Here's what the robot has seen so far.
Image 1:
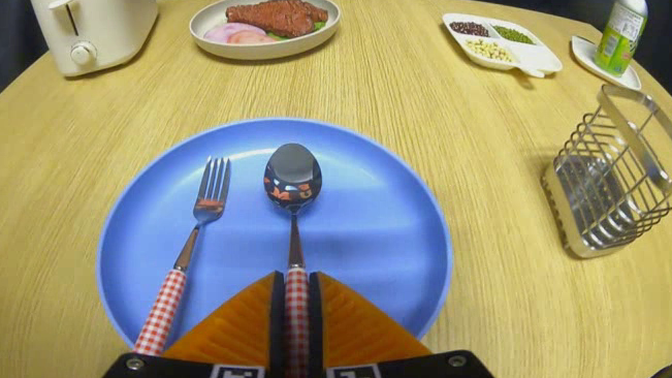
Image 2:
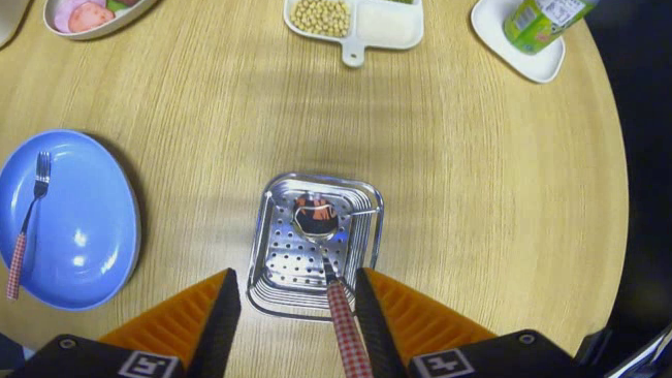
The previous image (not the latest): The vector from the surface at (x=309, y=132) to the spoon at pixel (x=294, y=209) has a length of 2.9in.
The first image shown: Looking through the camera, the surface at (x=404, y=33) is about 15.8in away.
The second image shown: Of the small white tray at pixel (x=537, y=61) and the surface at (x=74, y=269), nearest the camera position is the surface at (x=74, y=269).
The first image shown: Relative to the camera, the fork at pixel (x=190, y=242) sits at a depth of 7.2in.
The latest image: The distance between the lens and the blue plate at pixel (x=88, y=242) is 10.0in.
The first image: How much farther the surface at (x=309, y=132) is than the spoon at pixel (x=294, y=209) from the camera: 1.6in.
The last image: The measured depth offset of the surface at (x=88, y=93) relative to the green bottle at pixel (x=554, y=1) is 2.3in.
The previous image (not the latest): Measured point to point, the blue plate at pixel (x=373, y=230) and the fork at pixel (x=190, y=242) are 4.3in apart.
